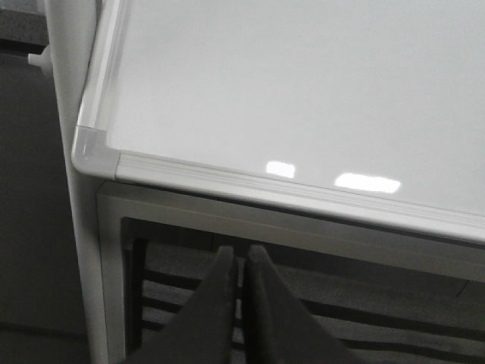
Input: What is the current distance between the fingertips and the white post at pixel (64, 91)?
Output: Roughly 18.6 cm.
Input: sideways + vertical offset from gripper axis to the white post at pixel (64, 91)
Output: 11.1 cm left / 3.3 cm up.
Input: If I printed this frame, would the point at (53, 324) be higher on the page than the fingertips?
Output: No.
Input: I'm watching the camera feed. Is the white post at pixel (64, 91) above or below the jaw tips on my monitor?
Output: Above.
